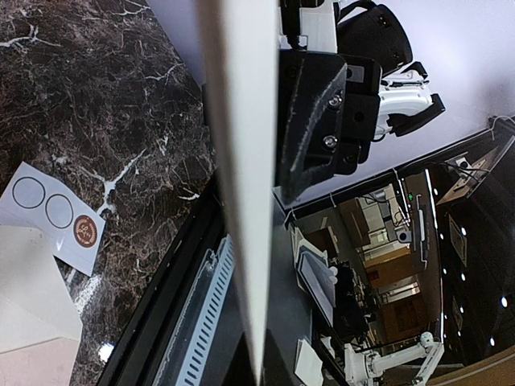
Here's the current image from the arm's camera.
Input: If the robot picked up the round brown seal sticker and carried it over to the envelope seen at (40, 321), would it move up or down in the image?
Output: Down.
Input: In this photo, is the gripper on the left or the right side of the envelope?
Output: Right.
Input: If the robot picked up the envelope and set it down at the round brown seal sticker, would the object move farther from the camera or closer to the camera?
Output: Farther.
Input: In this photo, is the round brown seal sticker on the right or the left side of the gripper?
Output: Left.
